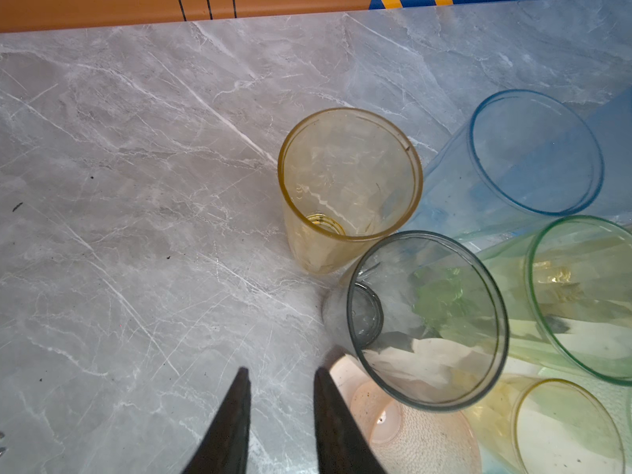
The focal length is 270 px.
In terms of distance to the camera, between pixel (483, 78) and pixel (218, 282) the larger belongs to pixel (483, 78).
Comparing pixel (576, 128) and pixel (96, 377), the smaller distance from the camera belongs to pixel (576, 128).
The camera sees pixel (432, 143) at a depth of 34.6 centimeters.
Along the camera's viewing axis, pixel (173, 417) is 22.8 centimeters out.
